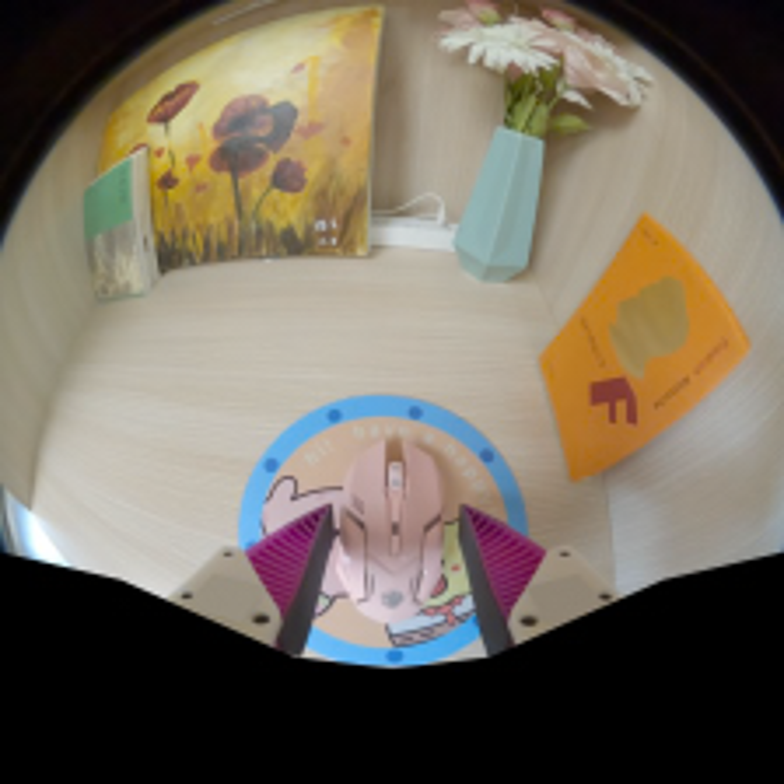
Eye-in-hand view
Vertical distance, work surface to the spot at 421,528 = 3.4 cm
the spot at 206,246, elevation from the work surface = 3.5 cm
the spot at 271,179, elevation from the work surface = 11.6 cm
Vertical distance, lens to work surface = 22.0 cm
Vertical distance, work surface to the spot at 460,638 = 0.0 cm
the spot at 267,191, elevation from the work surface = 10.1 cm
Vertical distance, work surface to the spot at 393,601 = 3.3 cm
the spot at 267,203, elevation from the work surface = 8.4 cm
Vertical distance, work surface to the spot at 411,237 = 1.7 cm
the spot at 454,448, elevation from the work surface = 0.0 cm
